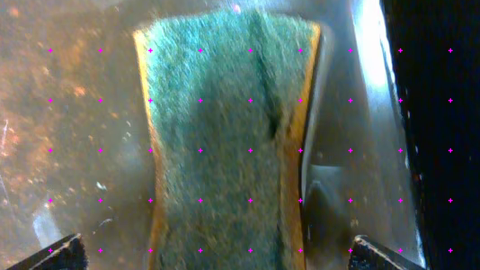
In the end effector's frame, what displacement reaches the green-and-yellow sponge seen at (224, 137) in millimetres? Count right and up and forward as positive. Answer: (2, 40, 0)
